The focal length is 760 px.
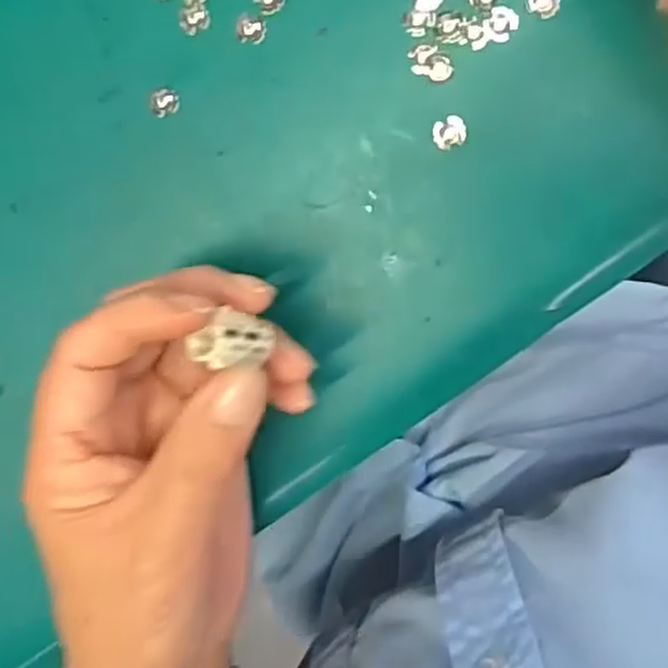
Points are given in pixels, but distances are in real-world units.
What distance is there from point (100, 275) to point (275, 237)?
0.068m

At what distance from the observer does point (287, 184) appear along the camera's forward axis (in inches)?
10.38

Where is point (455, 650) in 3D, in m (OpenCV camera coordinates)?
(0.041, 0.103, 0.263)

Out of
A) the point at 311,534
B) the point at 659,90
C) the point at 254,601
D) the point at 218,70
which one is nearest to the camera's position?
the point at 659,90

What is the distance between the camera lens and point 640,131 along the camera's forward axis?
0.238 m

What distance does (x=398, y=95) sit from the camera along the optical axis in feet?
0.809

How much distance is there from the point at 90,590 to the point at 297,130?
0.155 m

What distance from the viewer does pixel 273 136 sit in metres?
0.260

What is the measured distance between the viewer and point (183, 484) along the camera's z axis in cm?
21.9

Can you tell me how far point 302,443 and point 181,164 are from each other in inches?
4.27

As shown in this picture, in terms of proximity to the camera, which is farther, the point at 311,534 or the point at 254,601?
the point at 254,601

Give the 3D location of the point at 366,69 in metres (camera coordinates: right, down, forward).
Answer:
(0.011, -0.090, 0.248)

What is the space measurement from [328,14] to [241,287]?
0.100 metres

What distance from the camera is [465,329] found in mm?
264

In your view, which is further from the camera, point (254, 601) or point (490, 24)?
point (254, 601)

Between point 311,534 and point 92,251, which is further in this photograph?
point 311,534

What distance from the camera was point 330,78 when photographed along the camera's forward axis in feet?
0.824

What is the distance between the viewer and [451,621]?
27.5cm

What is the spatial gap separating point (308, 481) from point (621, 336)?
0.233m

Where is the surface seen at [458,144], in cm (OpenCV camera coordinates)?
(4.2, -6.4, 24.7)

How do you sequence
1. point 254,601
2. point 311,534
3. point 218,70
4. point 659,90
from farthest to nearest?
point 254,601, point 311,534, point 218,70, point 659,90

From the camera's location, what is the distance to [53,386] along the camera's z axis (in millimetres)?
222

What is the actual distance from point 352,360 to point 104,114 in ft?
0.403
